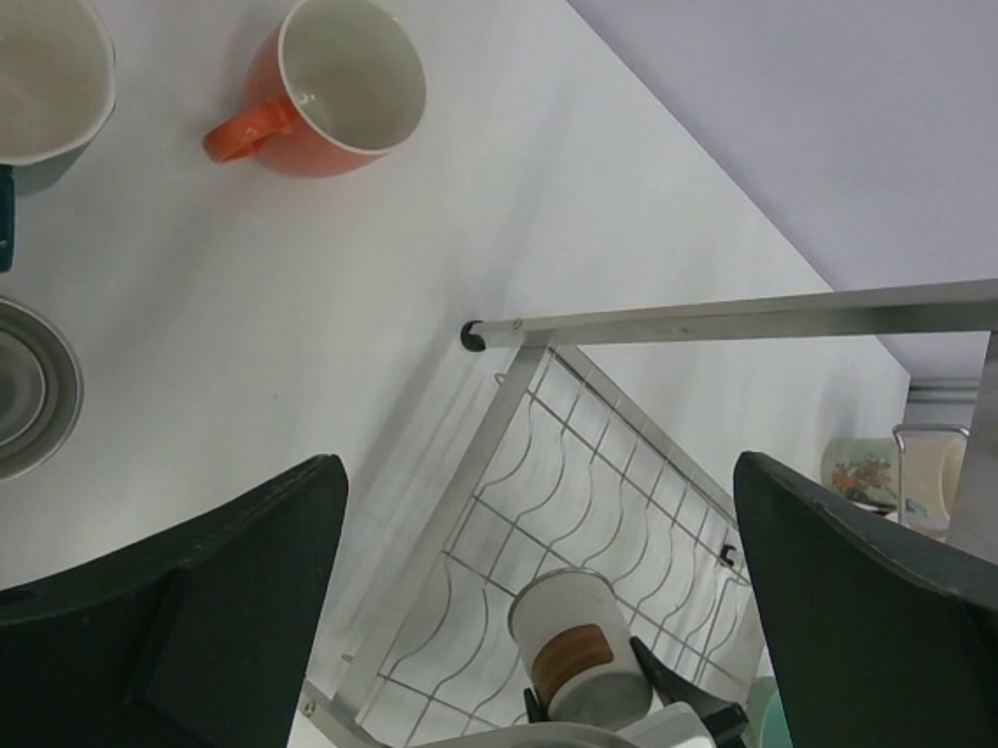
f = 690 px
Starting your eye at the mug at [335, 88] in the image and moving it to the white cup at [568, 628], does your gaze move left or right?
right
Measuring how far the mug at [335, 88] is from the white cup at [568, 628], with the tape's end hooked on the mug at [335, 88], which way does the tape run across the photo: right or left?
right
